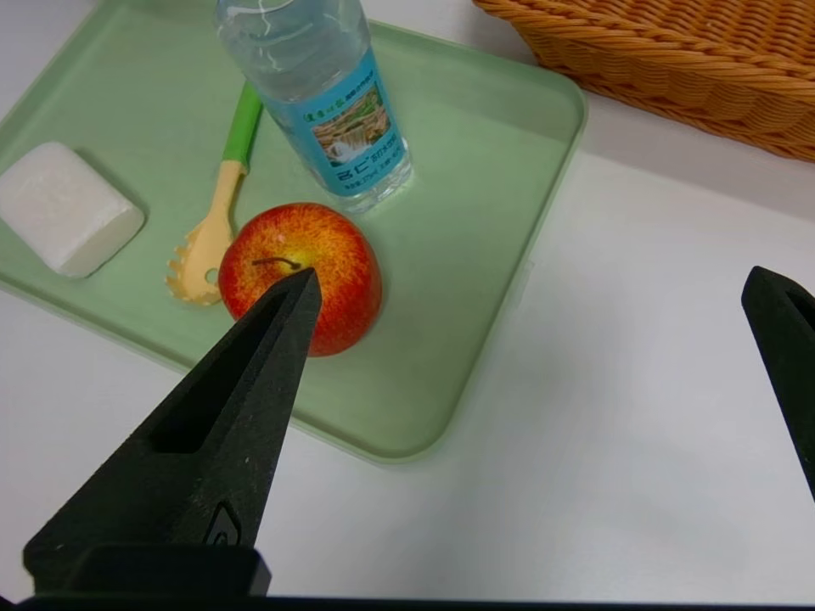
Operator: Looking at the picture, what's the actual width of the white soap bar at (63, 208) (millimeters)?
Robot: Best guess: 59 millimeters.
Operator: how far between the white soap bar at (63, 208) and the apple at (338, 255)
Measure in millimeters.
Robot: They're about 202 millimeters apart.
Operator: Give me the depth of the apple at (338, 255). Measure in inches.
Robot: Close to 10.5 inches.
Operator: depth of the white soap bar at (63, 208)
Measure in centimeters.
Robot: The white soap bar at (63, 208) sits about 33.4 centimeters away.
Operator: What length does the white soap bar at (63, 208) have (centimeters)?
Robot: It measures roughly 8.6 centimeters.
